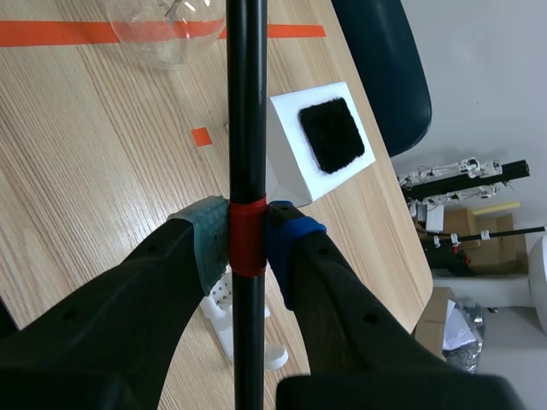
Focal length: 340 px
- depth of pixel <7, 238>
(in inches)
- About 9 inches from the camera.
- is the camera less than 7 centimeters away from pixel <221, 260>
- nope
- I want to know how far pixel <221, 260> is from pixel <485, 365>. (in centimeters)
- Roughly 244 centimeters in a straight line.
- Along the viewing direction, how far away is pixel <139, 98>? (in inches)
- Close to 12 inches.
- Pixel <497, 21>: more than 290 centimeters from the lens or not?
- nope
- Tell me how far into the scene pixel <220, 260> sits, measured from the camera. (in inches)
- It's roughly 5 inches from the lens.
